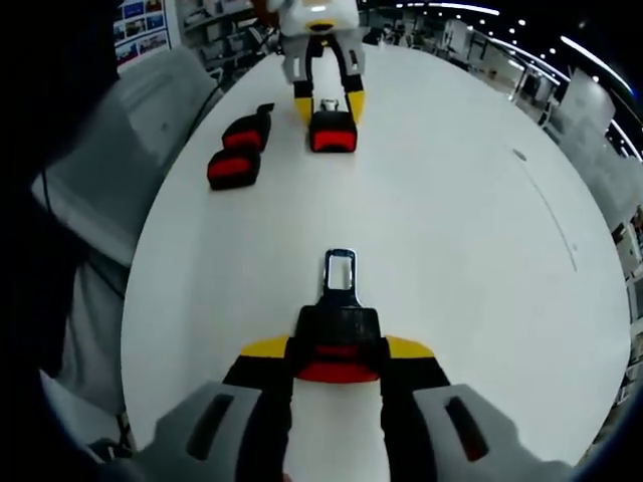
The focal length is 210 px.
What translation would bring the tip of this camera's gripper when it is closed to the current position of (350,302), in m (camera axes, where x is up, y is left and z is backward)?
(0.025, -0.010, -0.008)

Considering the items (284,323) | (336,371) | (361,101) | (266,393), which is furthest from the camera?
(361,101)

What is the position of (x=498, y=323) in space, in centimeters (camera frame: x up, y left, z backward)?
(-6.7, -14.7, -12.9)

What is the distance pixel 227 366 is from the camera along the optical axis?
0.119m

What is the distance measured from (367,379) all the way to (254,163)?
20.0 centimetres

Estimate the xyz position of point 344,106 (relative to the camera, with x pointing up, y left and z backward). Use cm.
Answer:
(22.3, -2.6, -28.9)

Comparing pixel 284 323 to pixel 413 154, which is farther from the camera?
pixel 413 154

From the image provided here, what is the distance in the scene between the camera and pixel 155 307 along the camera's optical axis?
0.135 metres

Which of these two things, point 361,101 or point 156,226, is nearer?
point 156,226

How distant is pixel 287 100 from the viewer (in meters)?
0.307

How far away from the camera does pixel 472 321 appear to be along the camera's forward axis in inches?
5.22

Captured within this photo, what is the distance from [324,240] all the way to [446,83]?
0.716 meters

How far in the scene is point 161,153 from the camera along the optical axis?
0.759 ft

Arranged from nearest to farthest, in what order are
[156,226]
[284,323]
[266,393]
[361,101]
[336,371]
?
[266,393], [336,371], [284,323], [156,226], [361,101]

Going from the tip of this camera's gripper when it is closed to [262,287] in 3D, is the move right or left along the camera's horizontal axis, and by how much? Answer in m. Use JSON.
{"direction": "left", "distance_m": 0.052}

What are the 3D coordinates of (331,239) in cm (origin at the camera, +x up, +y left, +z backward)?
(0.5, -0.2, -16.8)

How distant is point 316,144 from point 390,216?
11.1cm

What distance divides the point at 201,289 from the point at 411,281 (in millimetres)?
165

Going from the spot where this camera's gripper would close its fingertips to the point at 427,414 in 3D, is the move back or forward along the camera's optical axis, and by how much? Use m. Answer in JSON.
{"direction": "back", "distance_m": 0.081}

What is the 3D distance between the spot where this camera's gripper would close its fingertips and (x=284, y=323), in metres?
0.036

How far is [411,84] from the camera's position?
0.390 meters

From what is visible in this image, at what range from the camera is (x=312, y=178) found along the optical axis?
0.203 m

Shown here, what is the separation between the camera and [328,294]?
5.39 inches

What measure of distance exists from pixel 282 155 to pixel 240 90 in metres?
0.327

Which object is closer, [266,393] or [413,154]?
[266,393]

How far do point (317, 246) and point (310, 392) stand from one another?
0.107 metres

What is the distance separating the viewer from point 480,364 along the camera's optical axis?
0.377ft
